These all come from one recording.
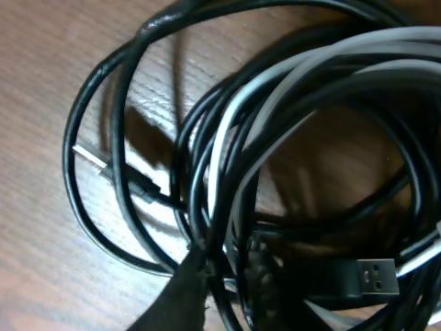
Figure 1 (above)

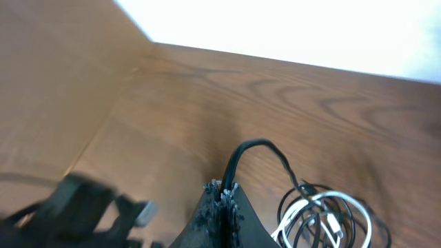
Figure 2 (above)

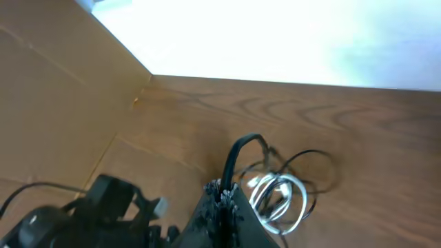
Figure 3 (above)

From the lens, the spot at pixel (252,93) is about 76.8 centimetres away.
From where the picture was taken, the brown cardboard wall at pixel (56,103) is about 77.8 centimetres away.
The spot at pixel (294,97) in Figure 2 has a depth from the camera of 58.4 centimetres.
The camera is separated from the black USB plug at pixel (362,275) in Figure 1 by 10.5 centimetres.
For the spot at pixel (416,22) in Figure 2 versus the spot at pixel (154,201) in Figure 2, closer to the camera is the spot at pixel (416,22) in Figure 2.
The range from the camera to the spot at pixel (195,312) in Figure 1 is 6.1 centimetres.
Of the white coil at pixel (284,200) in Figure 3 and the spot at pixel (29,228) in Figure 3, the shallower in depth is the spot at pixel (29,228) in Figure 3.
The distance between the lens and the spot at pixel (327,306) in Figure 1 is 11.1 centimetres.
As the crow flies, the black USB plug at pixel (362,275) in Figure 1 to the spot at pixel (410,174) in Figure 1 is 4.0 centimetres.
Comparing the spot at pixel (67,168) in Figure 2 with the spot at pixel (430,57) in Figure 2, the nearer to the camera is the spot at pixel (430,57) in Figure 2.
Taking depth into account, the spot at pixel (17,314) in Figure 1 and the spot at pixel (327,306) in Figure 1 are 18.9 centimetres apart.
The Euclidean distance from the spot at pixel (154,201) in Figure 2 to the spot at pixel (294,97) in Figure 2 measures 48.3 centimetres.
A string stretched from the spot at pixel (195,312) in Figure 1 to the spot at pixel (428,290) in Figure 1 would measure 8.8 centimetres.
